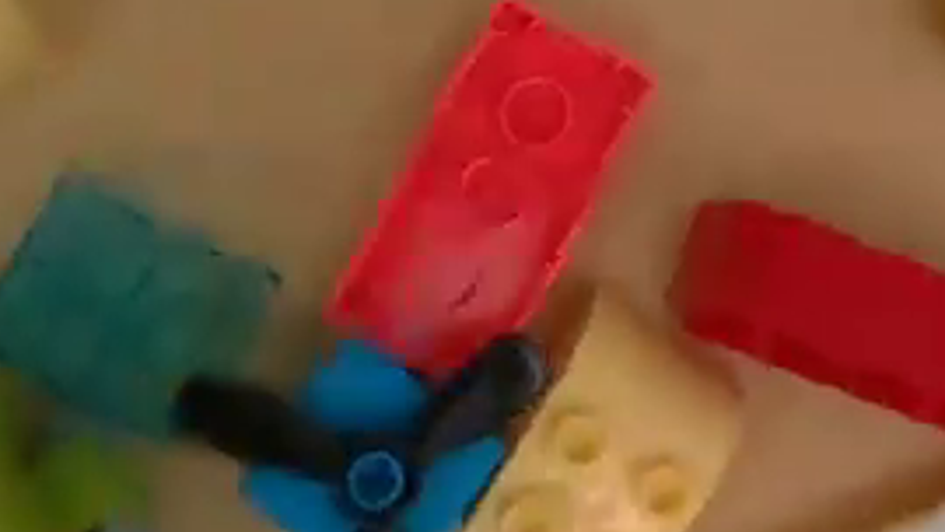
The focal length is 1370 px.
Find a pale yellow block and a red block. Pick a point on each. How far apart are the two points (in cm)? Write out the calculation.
Pale yellow block: pixel (586, 516), depth ≈ 22.4 cm
Red block: pixel (771, 281), depth ≈ 22.4 cm
Offset in the image plane ≈ 4.9 cm
Depth offset = 22.4 - 22.4 = 0.0 cm
Straight-line distance = √(offset in the image plane² + depth offset²) = √(4.9² + 0.0²) = 4.9 cm
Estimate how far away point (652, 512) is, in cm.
22.6
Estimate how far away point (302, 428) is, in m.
0.22
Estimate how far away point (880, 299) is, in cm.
22.6
